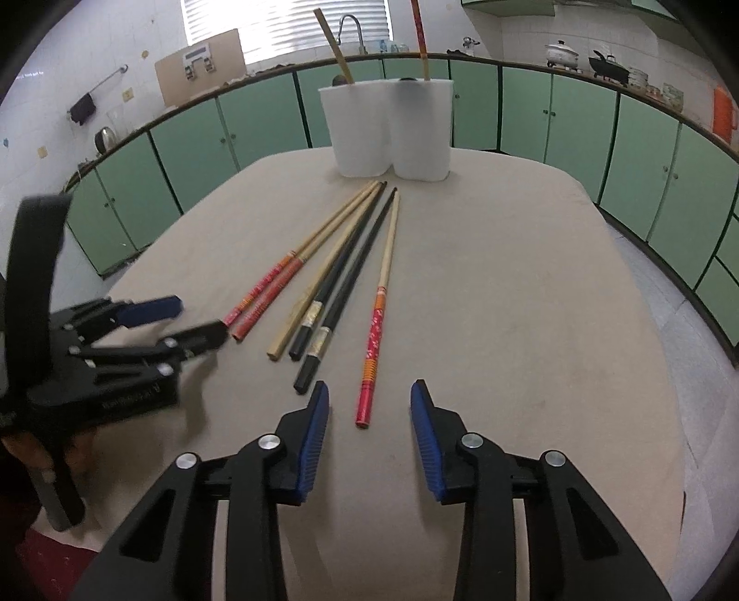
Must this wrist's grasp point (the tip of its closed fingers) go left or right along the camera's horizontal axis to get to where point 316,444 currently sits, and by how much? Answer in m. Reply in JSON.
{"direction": "left", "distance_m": 0.019}

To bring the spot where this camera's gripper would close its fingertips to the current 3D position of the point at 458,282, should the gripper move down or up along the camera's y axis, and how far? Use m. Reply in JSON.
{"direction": "up", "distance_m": 0.058}

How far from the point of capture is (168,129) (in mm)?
1002

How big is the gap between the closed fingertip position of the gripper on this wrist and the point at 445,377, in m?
0.038

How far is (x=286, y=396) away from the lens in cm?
14.0

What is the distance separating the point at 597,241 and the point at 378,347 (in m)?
0.234

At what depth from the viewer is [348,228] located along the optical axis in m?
0.234

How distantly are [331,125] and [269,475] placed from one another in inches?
13.56

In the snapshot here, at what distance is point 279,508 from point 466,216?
25.6 centimetres

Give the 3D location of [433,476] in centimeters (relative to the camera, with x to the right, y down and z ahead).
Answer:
(1.8, 4.5, 6.8)

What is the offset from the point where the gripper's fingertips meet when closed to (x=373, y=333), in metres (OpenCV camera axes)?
(0.001, -0.027, 0.027)

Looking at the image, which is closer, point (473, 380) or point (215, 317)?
point (473, 380)

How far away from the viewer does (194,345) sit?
0.454ft

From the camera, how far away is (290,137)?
4.325ft

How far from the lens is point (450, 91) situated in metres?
0.215

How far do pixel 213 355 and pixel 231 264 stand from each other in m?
0.101

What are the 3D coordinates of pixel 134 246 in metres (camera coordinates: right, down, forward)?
(-1.563, -0.460, 1.368)

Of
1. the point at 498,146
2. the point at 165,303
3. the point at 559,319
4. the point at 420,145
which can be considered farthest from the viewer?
the point at 498,146

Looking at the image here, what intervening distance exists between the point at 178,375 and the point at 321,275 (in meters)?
0.118

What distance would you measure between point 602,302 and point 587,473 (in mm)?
122

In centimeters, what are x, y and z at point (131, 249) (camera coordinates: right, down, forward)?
(-159.4, -43.8, 137.0)

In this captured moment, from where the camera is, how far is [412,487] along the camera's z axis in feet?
0.339

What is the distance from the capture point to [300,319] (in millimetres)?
175

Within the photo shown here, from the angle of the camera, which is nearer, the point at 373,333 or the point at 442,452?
the point at 442,452

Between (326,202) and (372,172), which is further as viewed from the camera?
(372,172)

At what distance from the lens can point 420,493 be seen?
0.330 ft

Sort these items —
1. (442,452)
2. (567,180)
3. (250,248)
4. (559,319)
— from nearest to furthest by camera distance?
1. (442,452)
2. (559,319)
3. (250,248)
4. (567,180)
